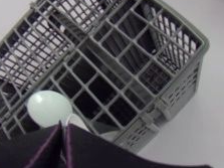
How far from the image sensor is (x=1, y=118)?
0.551 ft

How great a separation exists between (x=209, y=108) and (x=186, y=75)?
4.67 inches

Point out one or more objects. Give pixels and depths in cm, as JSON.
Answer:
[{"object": "pale spoon", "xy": [49, 109], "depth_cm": 12.6}]

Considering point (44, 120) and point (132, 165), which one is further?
point (44, 120)

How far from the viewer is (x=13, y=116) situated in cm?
15.8

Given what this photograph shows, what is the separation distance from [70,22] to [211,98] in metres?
0.17

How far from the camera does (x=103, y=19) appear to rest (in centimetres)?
16.2

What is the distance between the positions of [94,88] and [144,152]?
0.12 m

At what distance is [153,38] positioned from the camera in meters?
0.16

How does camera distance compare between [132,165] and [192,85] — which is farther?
[192,85]

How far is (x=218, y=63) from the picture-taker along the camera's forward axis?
0.25 metres

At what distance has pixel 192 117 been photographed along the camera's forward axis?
24.1 centimetres

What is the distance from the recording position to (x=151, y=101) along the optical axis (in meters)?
0.14

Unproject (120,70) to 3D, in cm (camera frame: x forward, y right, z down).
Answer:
(14.6, 0.5, -0.8)

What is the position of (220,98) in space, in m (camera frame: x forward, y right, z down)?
(0.235, 0.122, 0.018)

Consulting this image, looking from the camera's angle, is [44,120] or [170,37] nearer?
[44,120]

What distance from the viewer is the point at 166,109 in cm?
18.4

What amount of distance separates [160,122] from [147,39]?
0.381 ft
